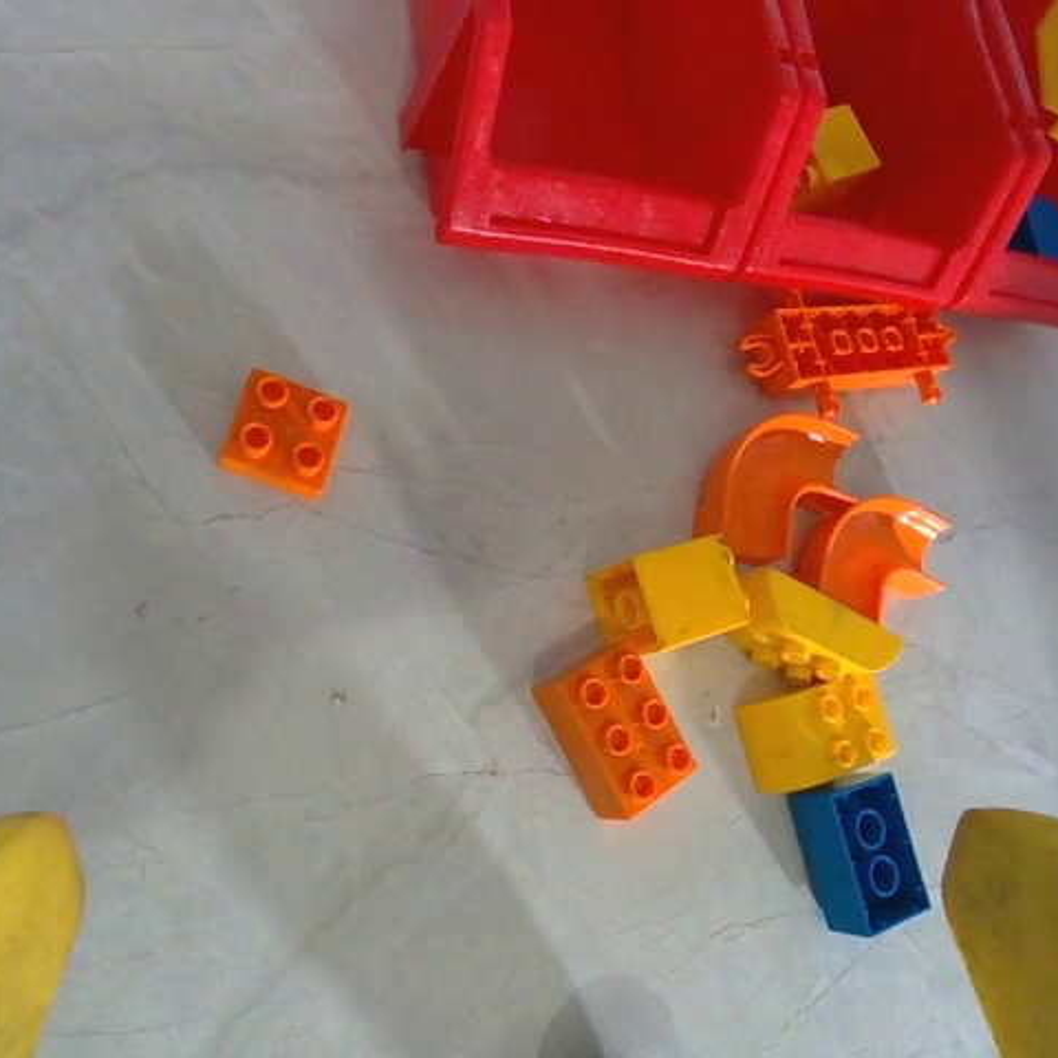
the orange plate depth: 14 inches
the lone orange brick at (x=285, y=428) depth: 10 inches
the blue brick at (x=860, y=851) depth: 12 inches
